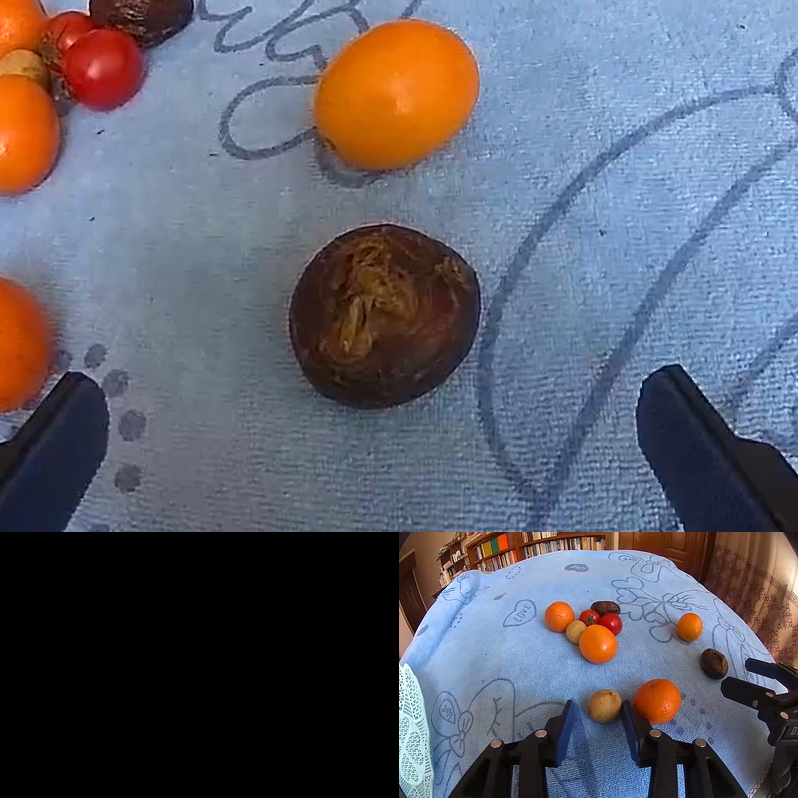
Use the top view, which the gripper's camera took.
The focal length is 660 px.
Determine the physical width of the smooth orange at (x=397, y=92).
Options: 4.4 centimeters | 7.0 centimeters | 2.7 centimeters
4.4 centimeters
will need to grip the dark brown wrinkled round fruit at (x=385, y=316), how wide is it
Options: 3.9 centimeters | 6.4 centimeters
3.9 centimeters
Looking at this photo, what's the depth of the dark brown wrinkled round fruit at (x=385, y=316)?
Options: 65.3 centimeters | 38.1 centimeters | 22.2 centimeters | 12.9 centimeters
12.9 centimeters
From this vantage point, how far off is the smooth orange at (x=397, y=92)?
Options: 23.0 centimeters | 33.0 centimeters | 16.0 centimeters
16.0 centimeters
